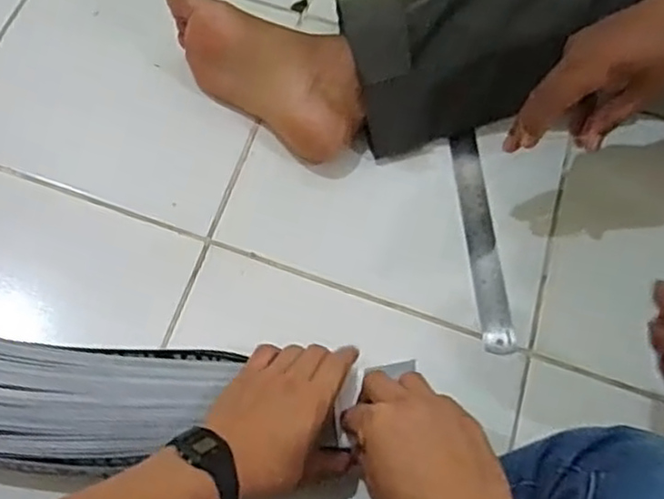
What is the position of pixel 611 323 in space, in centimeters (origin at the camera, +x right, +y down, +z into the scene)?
(24.2, 6.7, 70.0)

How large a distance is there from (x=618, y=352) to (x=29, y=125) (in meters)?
0.613

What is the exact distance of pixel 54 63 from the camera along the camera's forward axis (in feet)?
2.391

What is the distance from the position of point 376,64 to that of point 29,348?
0.410m

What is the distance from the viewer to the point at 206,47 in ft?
2.193

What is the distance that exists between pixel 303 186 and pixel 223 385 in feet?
0.761

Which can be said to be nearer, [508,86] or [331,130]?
[331,130]

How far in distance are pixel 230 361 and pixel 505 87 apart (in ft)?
1.278

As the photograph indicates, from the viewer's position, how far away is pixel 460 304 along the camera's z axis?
0.666 m

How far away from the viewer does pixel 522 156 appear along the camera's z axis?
759 mm

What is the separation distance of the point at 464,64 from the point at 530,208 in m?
0.153

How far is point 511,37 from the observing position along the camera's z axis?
2.290 feet

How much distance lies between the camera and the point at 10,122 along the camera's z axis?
0.692 m

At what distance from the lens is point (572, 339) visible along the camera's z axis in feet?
2.252

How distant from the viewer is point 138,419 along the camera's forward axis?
1.734ft

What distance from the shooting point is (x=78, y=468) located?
518 mm

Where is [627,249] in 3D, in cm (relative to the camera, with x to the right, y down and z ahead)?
(26.7, 0.0, 73.6)

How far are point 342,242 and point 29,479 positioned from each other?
0.346 metres

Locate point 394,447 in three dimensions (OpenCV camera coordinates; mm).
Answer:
(35, 126, 461)
